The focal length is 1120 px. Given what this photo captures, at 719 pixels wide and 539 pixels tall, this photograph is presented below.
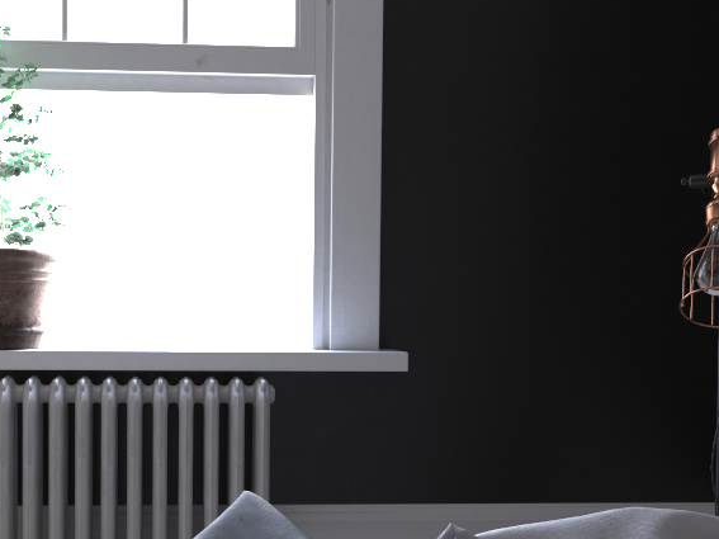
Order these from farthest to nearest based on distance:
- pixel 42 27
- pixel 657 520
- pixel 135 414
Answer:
pixel 42 27
pixel 135 414
pixel 657 520

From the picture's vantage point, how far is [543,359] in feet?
14.2

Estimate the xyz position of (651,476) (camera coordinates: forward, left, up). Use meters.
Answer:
(4.39, -1.11, -0.79)

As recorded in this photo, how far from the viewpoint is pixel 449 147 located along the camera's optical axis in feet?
14.1

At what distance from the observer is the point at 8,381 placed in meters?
3.69

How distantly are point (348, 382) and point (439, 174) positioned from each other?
33.4 inches

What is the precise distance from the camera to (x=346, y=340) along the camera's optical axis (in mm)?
4066

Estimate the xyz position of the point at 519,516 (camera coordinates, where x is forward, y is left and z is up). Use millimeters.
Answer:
(4276, -602, -936)

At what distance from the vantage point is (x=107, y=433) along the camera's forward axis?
3.67 metres

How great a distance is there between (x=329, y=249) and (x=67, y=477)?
1274 mm

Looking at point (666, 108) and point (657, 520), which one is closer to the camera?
point (657, 520)

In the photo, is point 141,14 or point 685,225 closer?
point 141,14

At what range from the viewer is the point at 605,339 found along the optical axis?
4371 mm

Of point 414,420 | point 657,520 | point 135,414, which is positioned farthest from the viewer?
point 414,420

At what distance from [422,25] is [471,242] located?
83cm

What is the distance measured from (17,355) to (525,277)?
190cm

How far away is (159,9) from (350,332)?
4.42 feet

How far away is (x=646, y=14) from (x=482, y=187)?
0.90m

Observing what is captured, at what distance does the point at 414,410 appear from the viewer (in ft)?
13.9

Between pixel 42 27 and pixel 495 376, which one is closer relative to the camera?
pixel 42 27

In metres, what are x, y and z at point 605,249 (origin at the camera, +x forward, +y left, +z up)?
(4.38, -0.93, 0.07)

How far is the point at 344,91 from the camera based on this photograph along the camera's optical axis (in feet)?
13.4

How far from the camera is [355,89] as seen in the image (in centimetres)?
409
